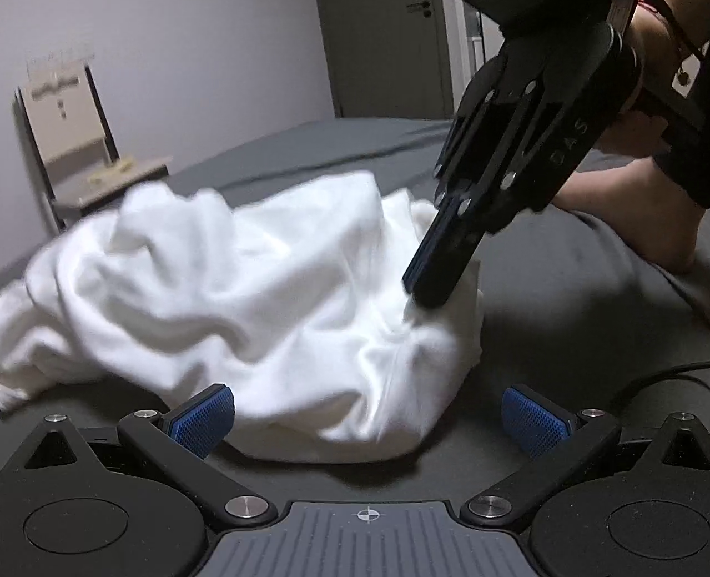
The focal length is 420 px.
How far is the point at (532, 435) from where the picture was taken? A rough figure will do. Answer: ~0.12m
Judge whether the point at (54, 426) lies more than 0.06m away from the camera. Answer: Yes
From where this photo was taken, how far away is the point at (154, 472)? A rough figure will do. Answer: ~0.08m
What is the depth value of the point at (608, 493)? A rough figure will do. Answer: ~0.06m
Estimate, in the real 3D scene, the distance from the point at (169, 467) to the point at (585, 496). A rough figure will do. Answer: ~0.08m
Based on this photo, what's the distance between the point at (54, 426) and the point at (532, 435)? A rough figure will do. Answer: ~0.13m
